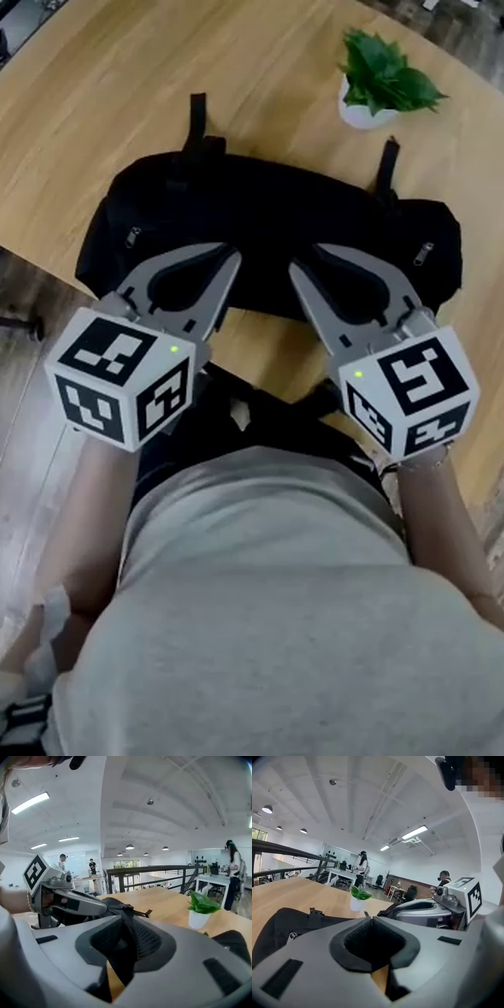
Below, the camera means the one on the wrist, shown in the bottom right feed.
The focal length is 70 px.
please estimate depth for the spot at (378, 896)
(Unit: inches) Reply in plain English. Looking through the camera, the spot at (378, 896) is about 146.9 inches away.
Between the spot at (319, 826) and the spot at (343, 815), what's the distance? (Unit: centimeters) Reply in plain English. The estimated distance from the spot at (343, 815) to the spot at (319, 826) is 265.6 centimeters.
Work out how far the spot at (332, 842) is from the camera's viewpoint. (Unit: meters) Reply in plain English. The depth of the spot at (332, 842) is 4.700 meters.
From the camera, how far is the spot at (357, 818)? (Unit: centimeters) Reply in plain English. The spot at (357, 818) sits 313.0 centimeters from the camera.
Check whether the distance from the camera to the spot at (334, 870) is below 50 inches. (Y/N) N
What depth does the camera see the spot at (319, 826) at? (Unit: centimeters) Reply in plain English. The spot at (319, 826) sits 380.8 centimeters from the camera.
